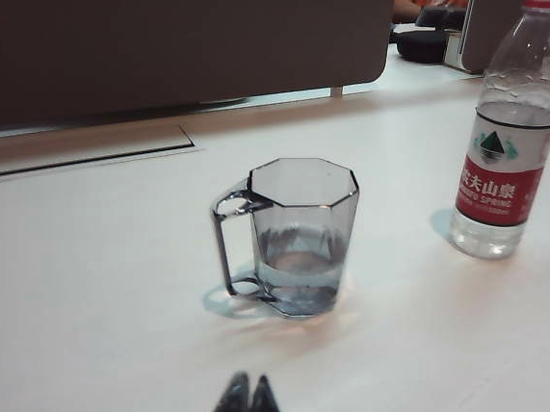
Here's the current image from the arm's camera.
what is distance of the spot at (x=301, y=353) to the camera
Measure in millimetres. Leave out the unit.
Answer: 303
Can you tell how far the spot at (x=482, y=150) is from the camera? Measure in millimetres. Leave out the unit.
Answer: 359
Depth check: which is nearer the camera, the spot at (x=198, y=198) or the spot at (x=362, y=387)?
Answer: spot at (x=362, y=387)
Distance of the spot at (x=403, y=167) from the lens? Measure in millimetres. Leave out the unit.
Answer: 567
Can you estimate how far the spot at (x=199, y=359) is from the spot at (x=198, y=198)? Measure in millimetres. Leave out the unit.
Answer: 230
